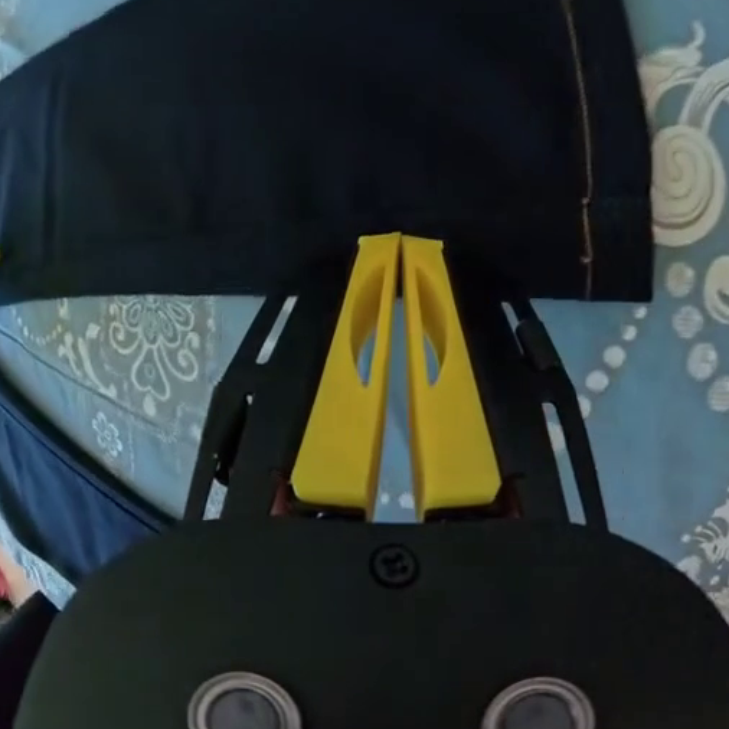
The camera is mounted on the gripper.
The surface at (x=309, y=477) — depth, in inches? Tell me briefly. The surface at (x=309, y=477) sits 2.7 inches from the camera.
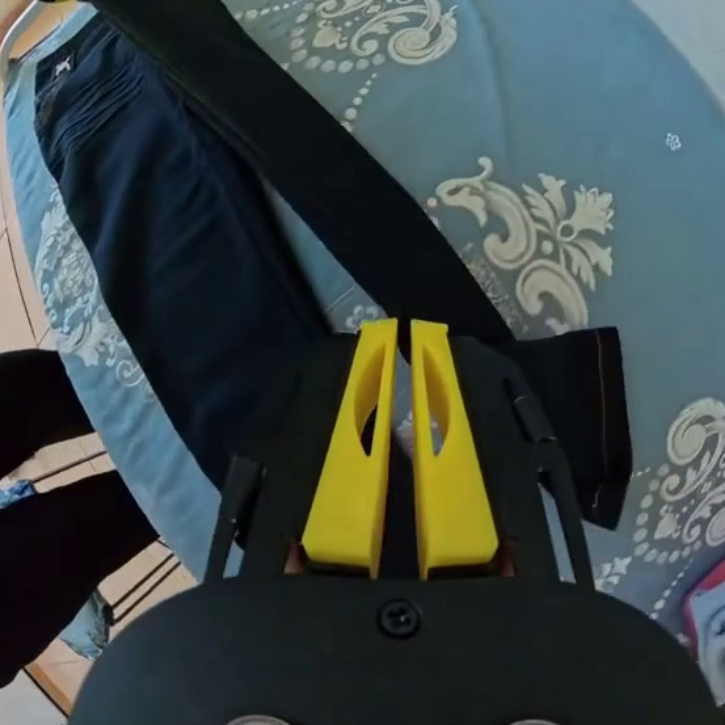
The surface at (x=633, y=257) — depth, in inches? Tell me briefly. The surface at (x=633, y=257) sits 10.1 inches from the camera.
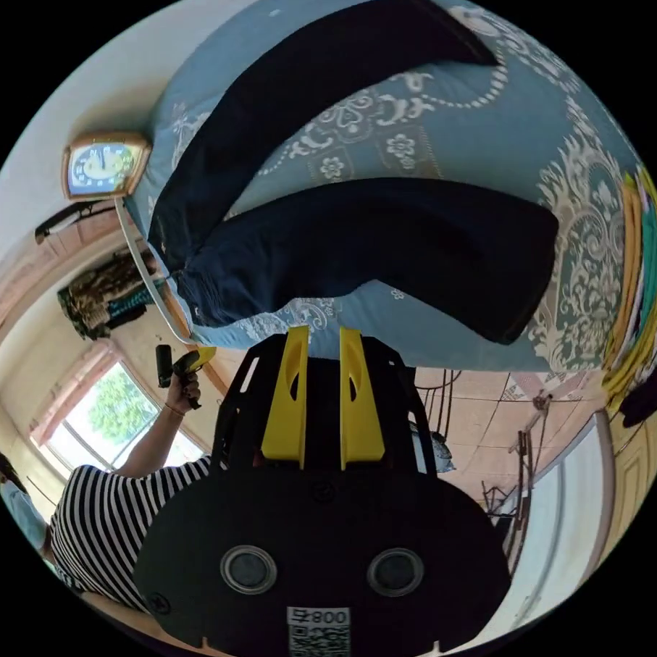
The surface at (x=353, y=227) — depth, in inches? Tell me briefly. The surface at (x=353, y=227) sits 9.6 inches from the camera.
